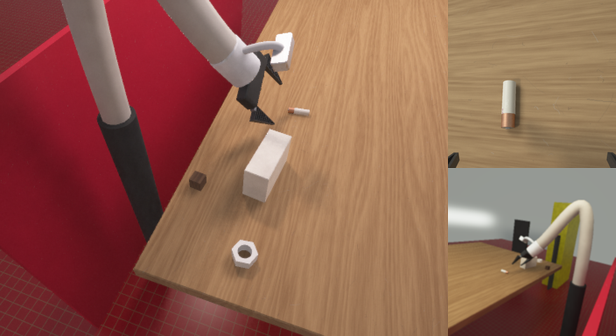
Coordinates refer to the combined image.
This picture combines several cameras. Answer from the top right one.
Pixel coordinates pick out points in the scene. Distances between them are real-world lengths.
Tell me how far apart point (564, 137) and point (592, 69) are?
74 millimetres

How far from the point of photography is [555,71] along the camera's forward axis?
213 millimetres

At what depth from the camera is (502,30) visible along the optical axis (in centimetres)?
25.5

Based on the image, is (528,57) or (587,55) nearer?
(587,55)

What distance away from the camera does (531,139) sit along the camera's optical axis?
197 millimetres

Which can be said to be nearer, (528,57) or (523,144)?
(523,144)

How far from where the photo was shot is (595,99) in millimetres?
190

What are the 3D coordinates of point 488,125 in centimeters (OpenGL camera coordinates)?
(-4.8, -4.6, -21.7)

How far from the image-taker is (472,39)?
0.27m

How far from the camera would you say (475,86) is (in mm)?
240

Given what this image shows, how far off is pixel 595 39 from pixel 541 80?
0.239 feet

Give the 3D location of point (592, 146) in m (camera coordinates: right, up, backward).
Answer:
(0.055, -0.056, -0.178)

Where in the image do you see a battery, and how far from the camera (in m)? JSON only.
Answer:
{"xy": [508, 105], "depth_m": 0.202}

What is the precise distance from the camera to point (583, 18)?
223 mm

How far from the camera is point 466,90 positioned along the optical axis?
243mm

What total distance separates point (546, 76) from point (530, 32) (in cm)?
6.3

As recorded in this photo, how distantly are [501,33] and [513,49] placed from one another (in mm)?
33
